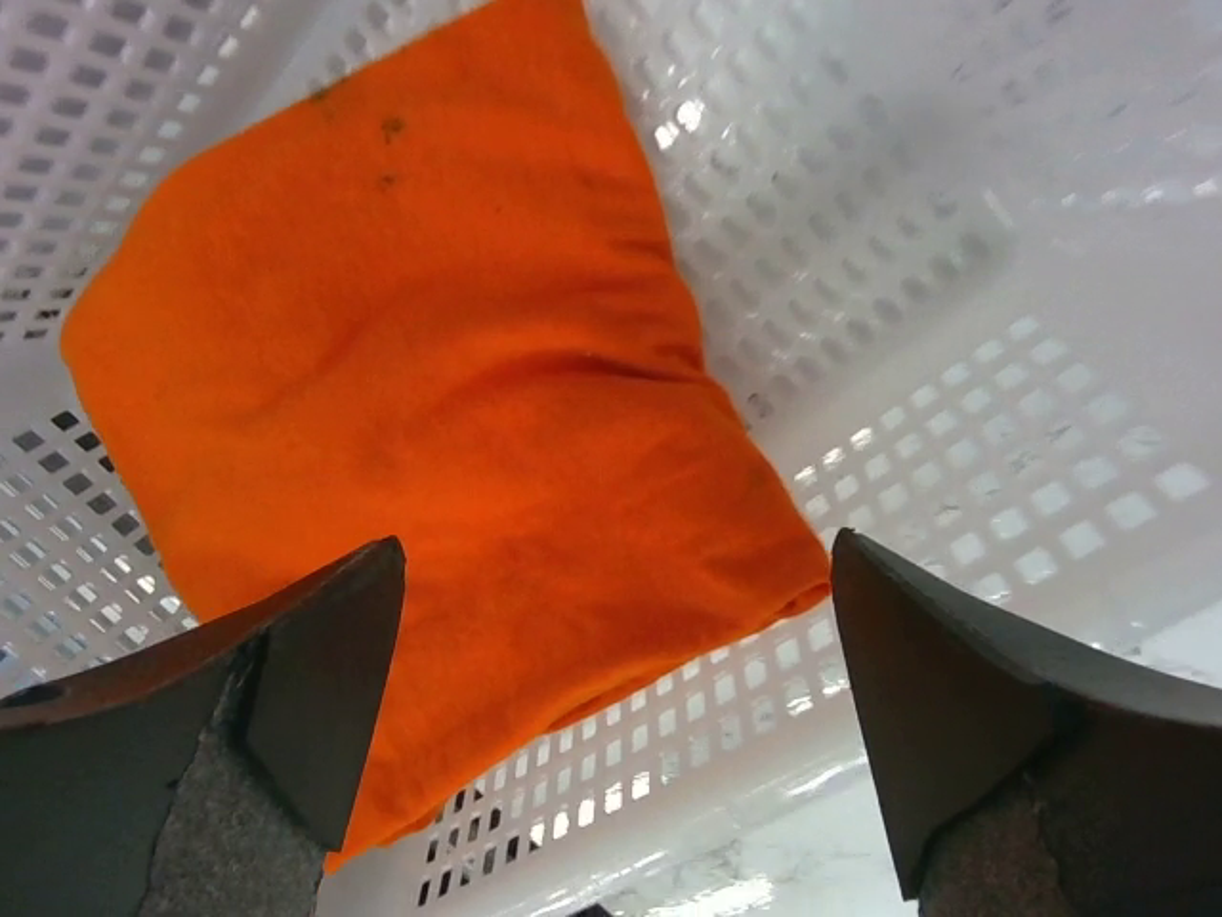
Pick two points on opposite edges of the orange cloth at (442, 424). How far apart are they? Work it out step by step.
Real size ≈ 18.9 cm
Edges: (286, 110), (587, 714)
Apparent size = √((587 - 286)² + (714 - 110)²) = 675 px
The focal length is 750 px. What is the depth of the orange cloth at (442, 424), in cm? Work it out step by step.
Depth = focal length · real size / apparent size = 750 · 18.9 / 675 = 21.0 cm
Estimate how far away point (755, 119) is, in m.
0.21
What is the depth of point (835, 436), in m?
0.24
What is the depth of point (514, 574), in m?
0.22
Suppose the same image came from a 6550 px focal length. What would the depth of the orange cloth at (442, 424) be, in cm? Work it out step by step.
Depth = focal length · real size / apparent size = 6550 · 18.9 / 675 = 183.4 cm
